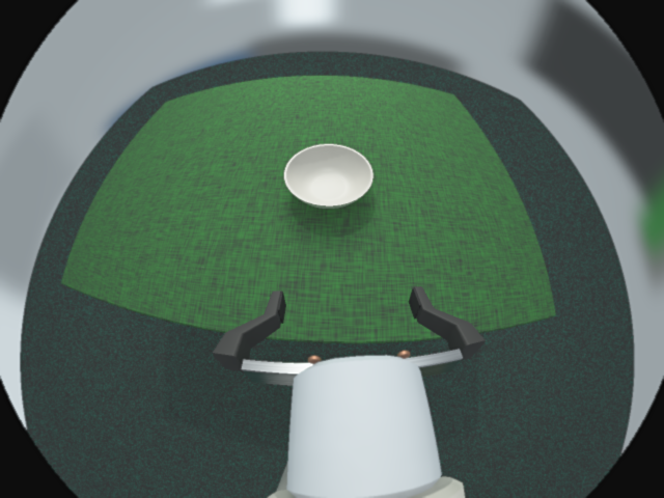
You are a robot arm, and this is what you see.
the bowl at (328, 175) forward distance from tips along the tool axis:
28 centimeters.
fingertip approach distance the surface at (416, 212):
23 centimeters.
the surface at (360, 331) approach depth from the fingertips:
7 centimeters.
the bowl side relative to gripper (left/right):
Left.
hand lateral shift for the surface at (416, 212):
Right by 13 centimeters.
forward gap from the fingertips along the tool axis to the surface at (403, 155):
35 centimeters.
